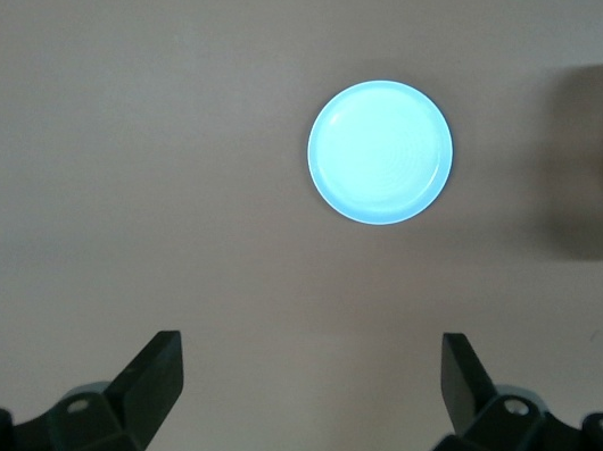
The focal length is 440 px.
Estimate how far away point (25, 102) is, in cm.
60.1
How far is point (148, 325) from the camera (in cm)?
64.2
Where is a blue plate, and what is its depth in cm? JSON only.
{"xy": [379, 143], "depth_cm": 57.9}
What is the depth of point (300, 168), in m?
0.595
